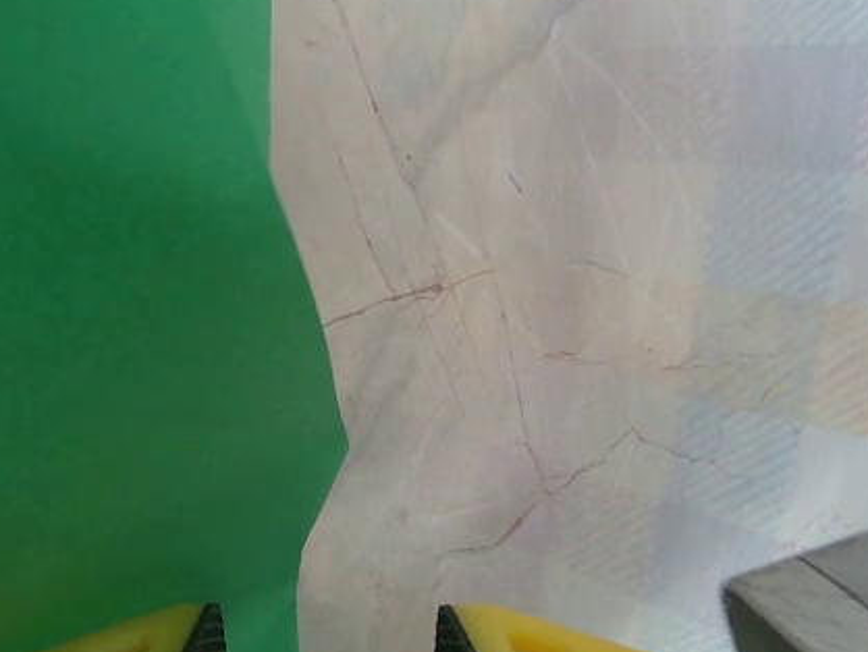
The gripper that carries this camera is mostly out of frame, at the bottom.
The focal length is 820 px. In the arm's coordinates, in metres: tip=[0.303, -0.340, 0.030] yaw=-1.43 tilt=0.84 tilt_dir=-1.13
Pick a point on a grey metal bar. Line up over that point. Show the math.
Grey metal bar: at (862, 636)
Where the gripper would land: (255, 606)
Offset right in the image ≈ 0.031 m
Offset up in the image ≈ 0.006 m (measured parallel to the ground, though from here the point appears below the landing spot)
Image right, in the arm's axes = (cos(yaw), sin(yaw)) = (cos(-1.43), sin(-1.43)) = (0.140, -0.990)
Image up, in the arm's axes = (-sin(yaw), cos(yaw)) = (0.990, 0.140)
Move = offset right × image right + offset up × image up = 0.031 × (0.140, -0.990) + 0.006 × (0.990, 0.140) = (0.010, -0.030) m
Goal = tip + move = (0.303, -0.340) + (0.010, -0.030) = (0.313, -0.370) m
Length of the move = √(0.010² + (-0.030)²) = 0.032 m
Lined up to begin with (within 0.02 m)? 0.032 ≥ 0.02, so no
